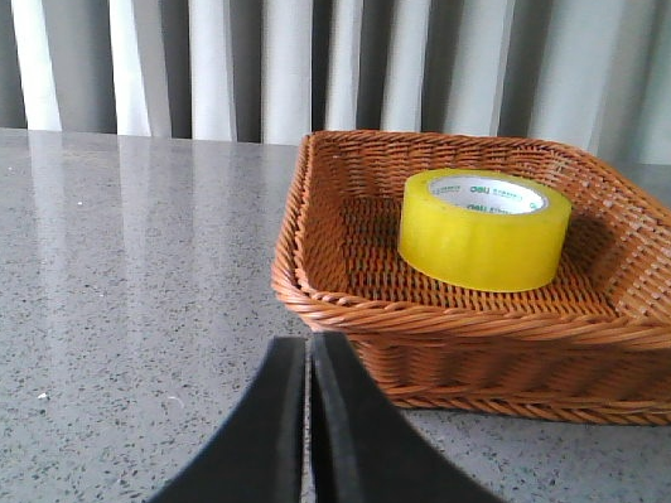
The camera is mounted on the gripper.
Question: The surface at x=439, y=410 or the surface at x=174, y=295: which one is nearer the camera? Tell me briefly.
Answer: It looks like the surface at x=439, y=410 is nearer.

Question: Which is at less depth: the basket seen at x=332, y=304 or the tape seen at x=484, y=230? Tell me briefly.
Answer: Pretty sure it's the basket.

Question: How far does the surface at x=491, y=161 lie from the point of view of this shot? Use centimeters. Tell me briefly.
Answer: I'd say 55.5 centimeters.

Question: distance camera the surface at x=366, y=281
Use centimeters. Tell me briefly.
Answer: Around 42.9 centimeters.

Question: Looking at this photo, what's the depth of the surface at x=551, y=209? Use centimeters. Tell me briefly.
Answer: 41.7 centimeters or so.

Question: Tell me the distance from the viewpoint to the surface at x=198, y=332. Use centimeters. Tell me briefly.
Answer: Somewhere near 37.7 centimeters.

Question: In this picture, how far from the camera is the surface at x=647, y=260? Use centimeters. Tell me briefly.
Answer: 40.1 centimeters from the camera.

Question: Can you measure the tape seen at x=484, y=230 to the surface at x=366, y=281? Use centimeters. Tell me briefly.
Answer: My estimate is 8.7 centimeters.

